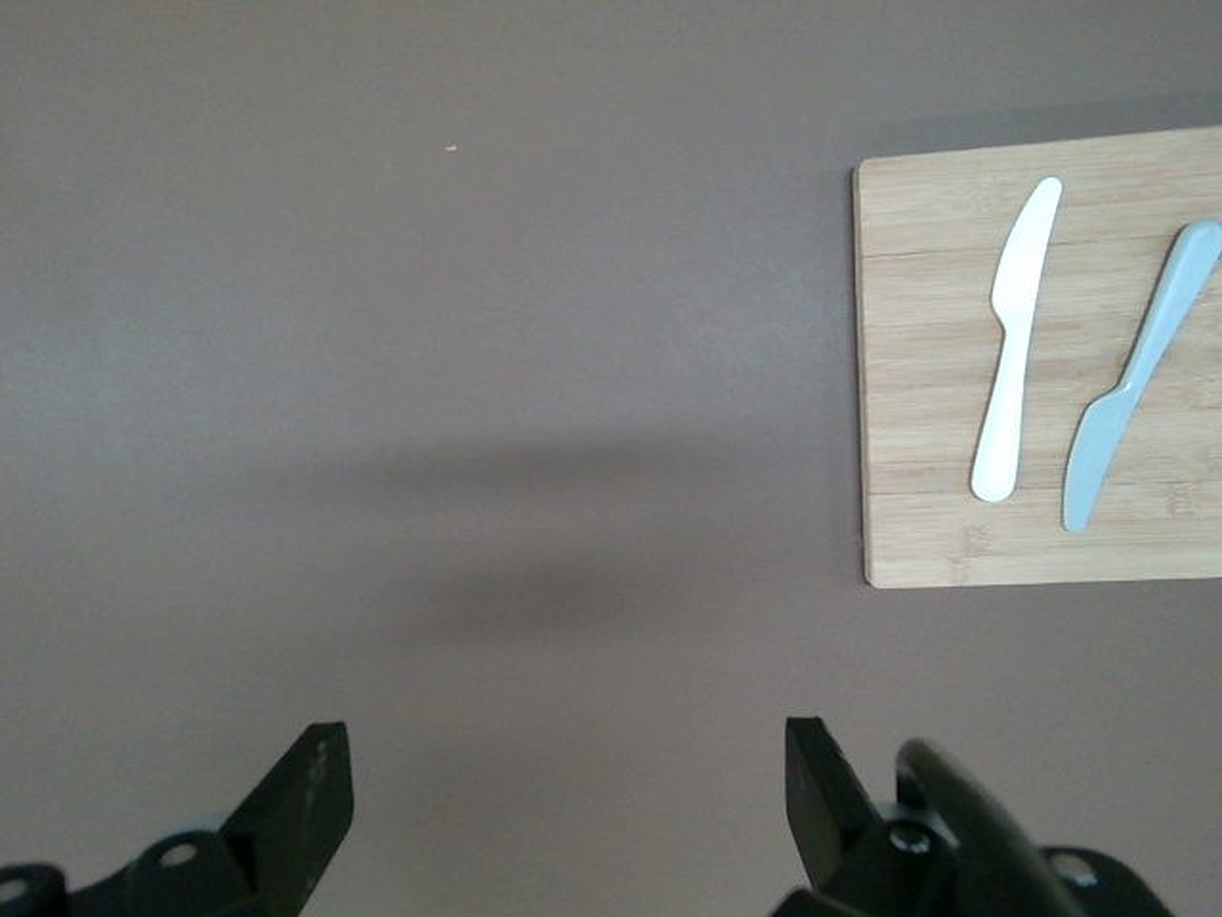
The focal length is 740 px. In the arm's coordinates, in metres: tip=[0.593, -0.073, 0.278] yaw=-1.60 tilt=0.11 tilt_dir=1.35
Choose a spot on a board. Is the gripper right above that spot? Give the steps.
Board: at (936, 214)
Going straight down, the gripper lands at: (644, 516)
Error right in the picture ≈ 0.160 m
Error up in the picture ≈ 0.168 m
Picture right, in the arm's axes = (cos(yaw), sin(yaw)) = (cos(-1.60), sin(-1.60)) = (-0.029, -1.000)
Picture up, in the arm's axes = (-sin(yaw), cos(yaw)) = (1.000, -0.029)
Move = error right × picture right + error up × picture up = 0.160 × (-0.029, -1.000) + 0.168 × (1.000, -0.029) = (0.163, -0.165) m
Target = tip + move = (0.593, -0.073) + (0.163, -0.165) = (0.756, -0.238) m
Distance to move = √(0.163² + (-0.165)²) = 0.232 m
Lined up (within 0.02 m)? 0.232 ≥ 0.02, so no
